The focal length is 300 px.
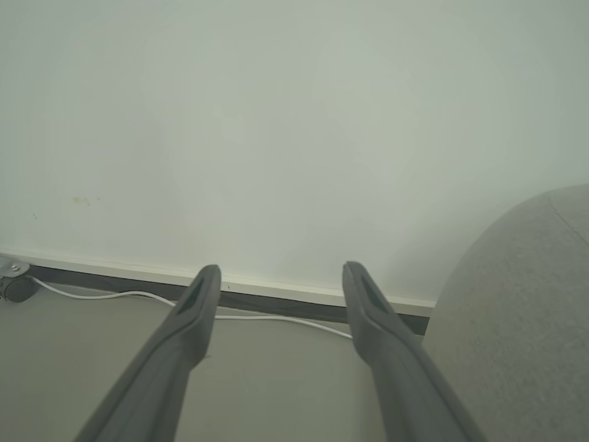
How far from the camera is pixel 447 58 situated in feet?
1.09

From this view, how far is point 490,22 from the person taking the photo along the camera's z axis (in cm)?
31.0

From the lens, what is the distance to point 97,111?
1.391 feet

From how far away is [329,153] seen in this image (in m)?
0.40

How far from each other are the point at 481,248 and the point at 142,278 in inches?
21.89

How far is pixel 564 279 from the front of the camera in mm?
174

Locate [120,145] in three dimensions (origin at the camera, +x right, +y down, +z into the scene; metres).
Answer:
(-0.261, -0.113, 0.446)

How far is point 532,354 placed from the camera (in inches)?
6.64

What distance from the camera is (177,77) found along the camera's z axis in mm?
384

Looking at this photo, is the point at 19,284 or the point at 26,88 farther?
the point at 19,284

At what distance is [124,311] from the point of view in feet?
1.84

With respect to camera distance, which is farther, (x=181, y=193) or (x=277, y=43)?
(x=181, y=193)

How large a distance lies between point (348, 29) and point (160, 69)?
229 millimetres

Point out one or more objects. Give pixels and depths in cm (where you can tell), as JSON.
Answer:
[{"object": "white cable", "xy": [129, 293]}, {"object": "seat", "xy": [560, 306], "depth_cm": 16.6}, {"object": "pale wall", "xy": [278, 123], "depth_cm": 39.4}]

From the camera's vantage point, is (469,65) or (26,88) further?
(26,88)

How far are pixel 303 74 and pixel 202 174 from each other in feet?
0.65

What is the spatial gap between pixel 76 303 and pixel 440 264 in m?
0.68

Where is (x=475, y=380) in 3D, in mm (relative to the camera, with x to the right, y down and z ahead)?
(131, 115, 215)
